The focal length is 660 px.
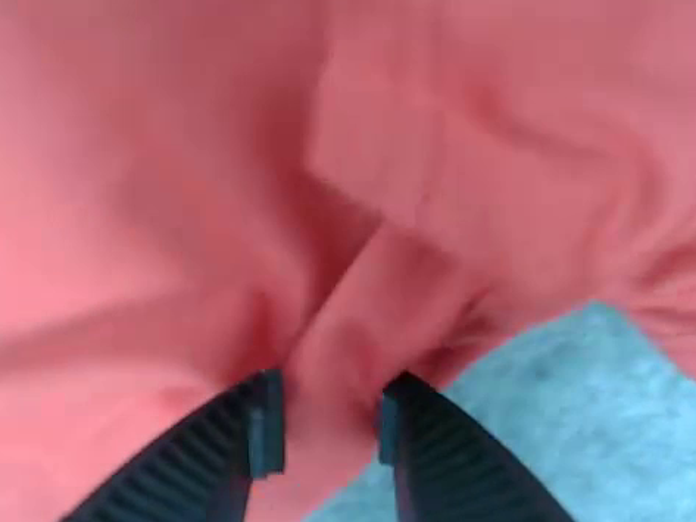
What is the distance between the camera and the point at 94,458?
0.442ft

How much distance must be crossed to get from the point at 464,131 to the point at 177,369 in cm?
6.9

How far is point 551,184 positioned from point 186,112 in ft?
0.200

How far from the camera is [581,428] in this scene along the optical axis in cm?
15.4

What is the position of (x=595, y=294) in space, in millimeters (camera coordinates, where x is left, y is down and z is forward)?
(-44, 6, 120)

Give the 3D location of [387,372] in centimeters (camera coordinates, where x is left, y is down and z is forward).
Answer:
(-0.8, 2.1, 12.6)

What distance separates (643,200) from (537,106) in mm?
23

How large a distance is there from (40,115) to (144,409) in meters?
0.059

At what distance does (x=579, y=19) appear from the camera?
104mm

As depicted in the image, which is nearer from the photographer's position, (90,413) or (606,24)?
(606,24)

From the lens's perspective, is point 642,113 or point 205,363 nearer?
point 642,113

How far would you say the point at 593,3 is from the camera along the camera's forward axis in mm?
103

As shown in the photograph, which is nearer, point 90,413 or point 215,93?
point 215,93

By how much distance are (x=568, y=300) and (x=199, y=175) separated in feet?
0.225

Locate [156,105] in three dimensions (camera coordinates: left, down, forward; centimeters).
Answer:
(3.2, -2.6, 10.9)

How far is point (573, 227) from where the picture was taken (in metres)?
0.111

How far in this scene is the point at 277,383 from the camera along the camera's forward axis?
0.123 metres

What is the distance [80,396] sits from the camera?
0.420 feet

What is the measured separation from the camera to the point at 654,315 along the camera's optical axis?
0.124 m

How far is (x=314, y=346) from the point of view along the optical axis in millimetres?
126
